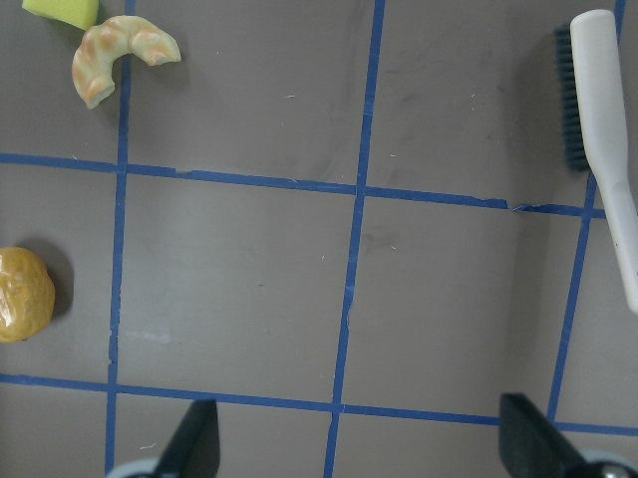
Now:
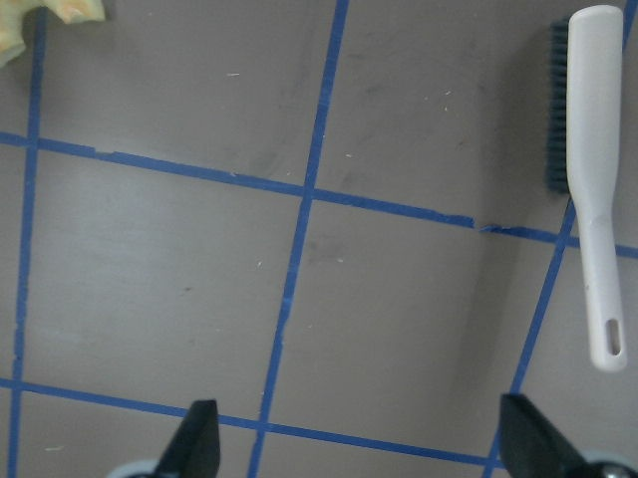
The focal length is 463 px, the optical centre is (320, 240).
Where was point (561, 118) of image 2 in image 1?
[573, 105]
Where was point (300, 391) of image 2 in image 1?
[367, 372]
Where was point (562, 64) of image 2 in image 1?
[568, 61]
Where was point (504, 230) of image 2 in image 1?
[535, 208]
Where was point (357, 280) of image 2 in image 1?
[409, 264]
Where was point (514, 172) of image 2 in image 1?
[538, 157]
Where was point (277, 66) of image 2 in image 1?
[327, 85]
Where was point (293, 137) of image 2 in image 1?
[344, 144]
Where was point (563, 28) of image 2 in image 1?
[565, 32]
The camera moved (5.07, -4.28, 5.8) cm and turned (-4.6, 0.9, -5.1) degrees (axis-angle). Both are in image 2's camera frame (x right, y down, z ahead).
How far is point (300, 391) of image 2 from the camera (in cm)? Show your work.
Match in image 1: (367, 372)
Lens distortion: small
With the camera's turn undone = (367, 372) rotated by (4.6, -0.9, 5.1) degrees = (349, 336)
Parallax in y = 336 - 391 = -55 px
Pixels from centre = 336 - 240 = 96 px
Depth = (focal length * move down - pixels from centre * move ahead) / parallax = (463 * (-4.28) - 96 * 5.8) / (-55) = (-1981.64 - 556.8) / (-55) = -2538.44 / (-55) = 46.2 cm
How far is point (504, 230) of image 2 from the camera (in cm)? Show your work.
Match in image 1: (535, 208)
Lens distortion: small
With the camera's turn undone = (535, 208) rotated by (4.6, -0.9, 5.1) degrees = (531, 190)
Parallax in y = 190 - 230 = -40 px
Pixels from centre = 190 - 240 = -50 px
Depth = (focal length * move down - pixels from centre * move ahead) / parallax = (463 * (-4.28) - (-50) * 5.8) / (-40) = (-1981.64 - (-290)) / (-40) = -1691.64 / (-40) = 42.3 cm
